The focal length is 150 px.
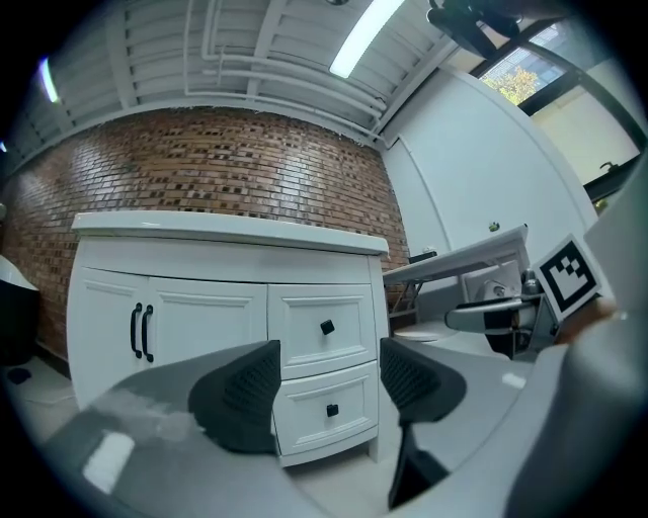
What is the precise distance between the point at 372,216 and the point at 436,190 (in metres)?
0.562

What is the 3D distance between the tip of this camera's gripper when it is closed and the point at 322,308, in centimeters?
26.7

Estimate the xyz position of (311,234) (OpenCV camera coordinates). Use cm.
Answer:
(-3.5, -6.4, 37.0)

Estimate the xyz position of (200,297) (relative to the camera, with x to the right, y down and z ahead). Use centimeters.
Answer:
(-26.5, 8.0, 26.7)

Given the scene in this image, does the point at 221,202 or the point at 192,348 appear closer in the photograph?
the point at 192,348

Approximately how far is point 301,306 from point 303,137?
1.468 meters

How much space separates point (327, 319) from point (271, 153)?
1212 mm

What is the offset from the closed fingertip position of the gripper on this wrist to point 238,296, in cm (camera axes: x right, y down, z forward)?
(-19.7, 2.6, 19.2)

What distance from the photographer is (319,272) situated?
39.0 cm

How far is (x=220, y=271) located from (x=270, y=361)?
11.97 inches

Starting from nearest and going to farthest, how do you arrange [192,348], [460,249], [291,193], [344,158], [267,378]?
1. [267,378]
2. [192,348]
3. [460,249]
4. [291,193]
5. [344,158]

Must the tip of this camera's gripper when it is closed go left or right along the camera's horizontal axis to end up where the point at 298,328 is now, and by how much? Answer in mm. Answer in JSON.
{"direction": "left", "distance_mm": 71}

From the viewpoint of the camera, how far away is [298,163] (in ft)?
3.411

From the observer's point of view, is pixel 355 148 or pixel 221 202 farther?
pixel 355 148

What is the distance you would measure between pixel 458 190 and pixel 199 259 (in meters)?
1.424

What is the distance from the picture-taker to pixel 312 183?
1032 millimetres

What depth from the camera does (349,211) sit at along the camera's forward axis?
3.546 ft

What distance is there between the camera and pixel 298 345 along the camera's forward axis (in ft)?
1.057

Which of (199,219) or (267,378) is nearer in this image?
(267,378)

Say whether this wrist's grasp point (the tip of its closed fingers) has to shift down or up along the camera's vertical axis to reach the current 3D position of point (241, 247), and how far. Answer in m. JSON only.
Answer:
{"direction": "up", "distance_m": 0.084}

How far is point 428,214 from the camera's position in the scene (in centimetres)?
104.8

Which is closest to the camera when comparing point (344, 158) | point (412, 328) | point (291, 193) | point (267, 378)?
point (267, 378)

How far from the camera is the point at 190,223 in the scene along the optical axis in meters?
0.263

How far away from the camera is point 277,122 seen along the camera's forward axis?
1103mm

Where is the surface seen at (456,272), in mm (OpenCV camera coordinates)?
(683, 64, 657)

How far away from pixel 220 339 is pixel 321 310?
0.239 m

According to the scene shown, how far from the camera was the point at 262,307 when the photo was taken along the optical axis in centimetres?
31.6
